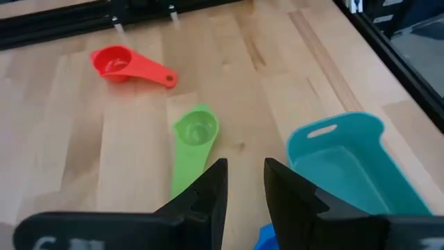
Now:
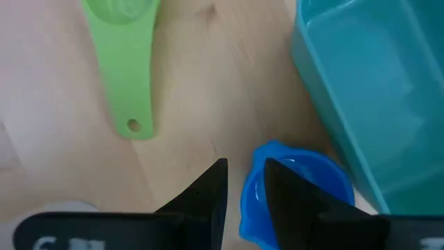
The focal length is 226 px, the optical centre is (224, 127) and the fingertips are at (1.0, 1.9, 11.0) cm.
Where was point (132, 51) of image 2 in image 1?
[195, 161]
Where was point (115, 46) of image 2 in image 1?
[187, 157]
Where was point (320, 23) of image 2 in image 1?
[303, 161]
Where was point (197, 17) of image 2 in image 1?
[234, 148]
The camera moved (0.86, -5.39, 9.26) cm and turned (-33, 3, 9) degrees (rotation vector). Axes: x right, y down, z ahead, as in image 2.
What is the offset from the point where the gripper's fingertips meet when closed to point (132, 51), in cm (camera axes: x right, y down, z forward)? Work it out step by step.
Same point in image 1: (195, 161)
Lens distortion: small
With the camera's turn undone = (195, 161) rotated by (33, -3, -9) degrees = (175, 30)
Parallax in x = 175 - 132 = 43 px
Pixels from centre = 175 - 224 = -49 px
Depth = (focal length × move right - pixels from centre × move ahead) / parallax = (226 × 0.86 - (-49) × 9.26) / 43 = (194.36 - (-453.74)) / 43 = 648.1 / 43 = 15.1 cm
Right of the camera = (x - centre x) × depth / focal length = (132 - 224) × 15.1 / 226 = -6.1 cm
Down from the camera = (y - centre y) × depth / focal length = (51 - 127) × 15.1 / 226 = -5.1 cm
Offset = (right, down, depth) - fingertips = (-6.1, -5.1, 15.1) - (1.0, 1.9, 11.0) = (-7.1, -7.0, 4.1) cm
Between the fingers? no
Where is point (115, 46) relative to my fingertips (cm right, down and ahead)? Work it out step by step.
Same point in image 1: (187, 157)
Lens distortion: small
With the camera's turn undone = (187, 157) rotated by (33, -3, -9) degrees = (165, 27)
Parallax in x = 165 - 115 = 50 px
Pixels from centre = 165 - 224 = -59 px
Depth = (focal length × move right - pixels from centre × move ahead) / parallax = (226 × 0.86 - (-59) × 9.26) / 50 = (194.36 - (-546.34)) / 50 = 740.7 / 50 = 14.8 cm
Right of the camera = (x - centre x) × depth / focal length = (115 - 224) × 14.8 / 226 = -7.1 cm
Down from the camera = (y - centre y) × depth / focal length = (46 - 127) × 14.8 / 226 = -5.3 cm
Offset = (right, down, depth) - fingertips = (-7.1, -5.3, 14.8) - (1.0, 1.9, 11.0) = (-8.1, -7.2, 3.8) cm
Between the fingers? no
